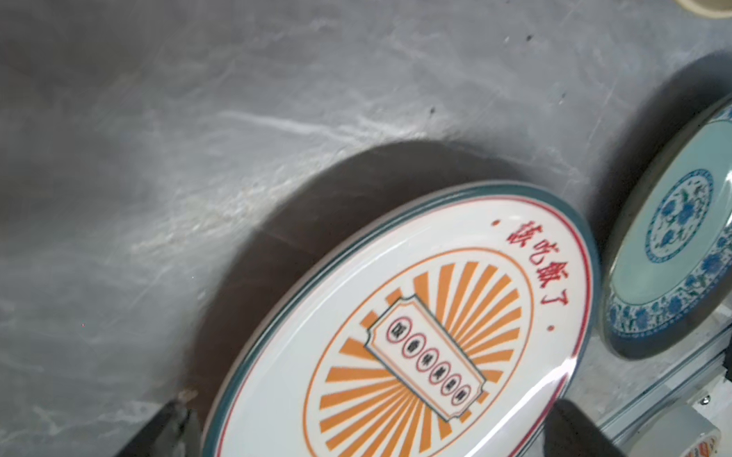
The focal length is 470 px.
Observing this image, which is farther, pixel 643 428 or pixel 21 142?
pixel 643 428

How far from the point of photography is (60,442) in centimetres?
14.8

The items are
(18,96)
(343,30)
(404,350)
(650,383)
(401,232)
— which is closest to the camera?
(18,96)

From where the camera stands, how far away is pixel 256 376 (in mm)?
151

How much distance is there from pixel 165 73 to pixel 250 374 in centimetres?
8.5

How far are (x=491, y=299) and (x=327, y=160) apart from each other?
103mm

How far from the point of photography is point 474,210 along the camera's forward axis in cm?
16.2

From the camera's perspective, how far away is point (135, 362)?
14.7 centimetres

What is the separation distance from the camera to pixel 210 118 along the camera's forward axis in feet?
0.399

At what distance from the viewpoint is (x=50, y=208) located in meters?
0.115

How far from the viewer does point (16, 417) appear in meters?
0.138

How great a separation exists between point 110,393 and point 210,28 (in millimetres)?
106

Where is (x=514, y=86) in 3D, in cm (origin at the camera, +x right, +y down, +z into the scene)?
(5.4, -4.9, 16.4)

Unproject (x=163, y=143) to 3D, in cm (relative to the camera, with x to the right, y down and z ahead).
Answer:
(-5.2, -2.1, 11.9)

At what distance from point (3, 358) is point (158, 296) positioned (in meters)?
0.038

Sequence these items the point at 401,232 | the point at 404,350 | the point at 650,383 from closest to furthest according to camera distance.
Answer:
the point at 401,232, the point at 404,350, the point at 650,383

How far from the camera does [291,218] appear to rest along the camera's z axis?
0.484 ft

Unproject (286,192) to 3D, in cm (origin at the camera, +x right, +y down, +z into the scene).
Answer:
(-2.4, -1.1, 14.2)

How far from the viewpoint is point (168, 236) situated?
13.2 centimetres

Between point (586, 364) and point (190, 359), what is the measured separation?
234mm

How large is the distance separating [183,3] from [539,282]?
0.577ft

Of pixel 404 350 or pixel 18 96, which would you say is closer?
pixel 18 96
